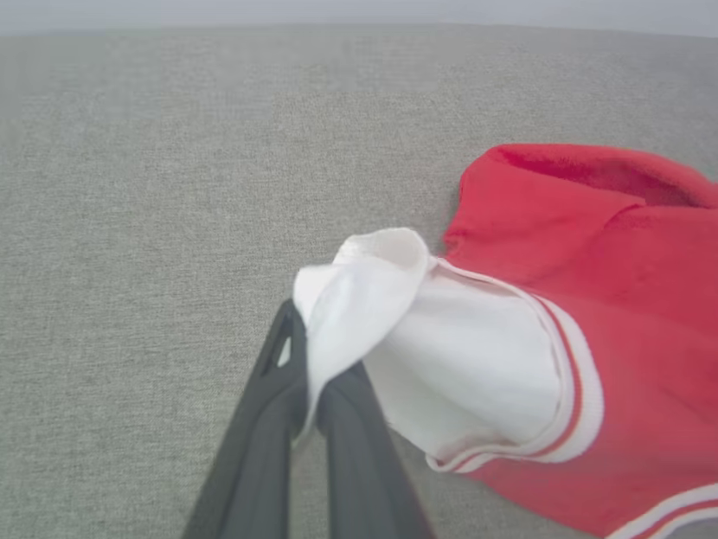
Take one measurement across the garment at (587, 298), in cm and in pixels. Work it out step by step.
Actual size ≈ 18.2 cm
Endpoints: (587, 146), (587, 531)
Size in the image = 531 - 146 = 385 px
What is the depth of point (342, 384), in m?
0.076
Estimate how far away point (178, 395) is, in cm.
18.8
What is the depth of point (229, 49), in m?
0.339
